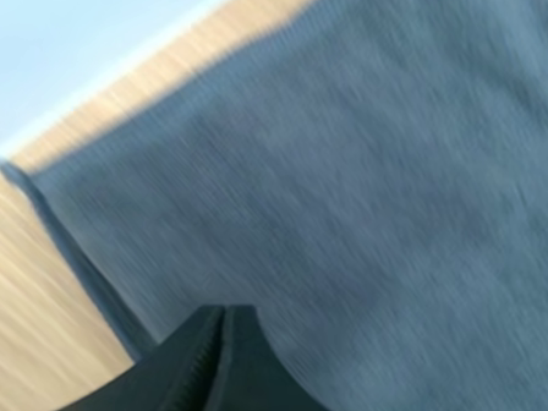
Depth reading at the towel at 404,198? Measure in millimeters. A rough figure will do. Answer in JSON.
Answer: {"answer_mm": 168}
How far away from the viewer does the point at 168,301 sit? Measure in millimeters. A rough figure will do. Answer in JSON.
Answer: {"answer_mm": 148}
how far away is the point at 12,89 from the camera in this shot
Measure in millimeters. A rough figure will do. Answer in JSON.
Answer: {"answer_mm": 166}
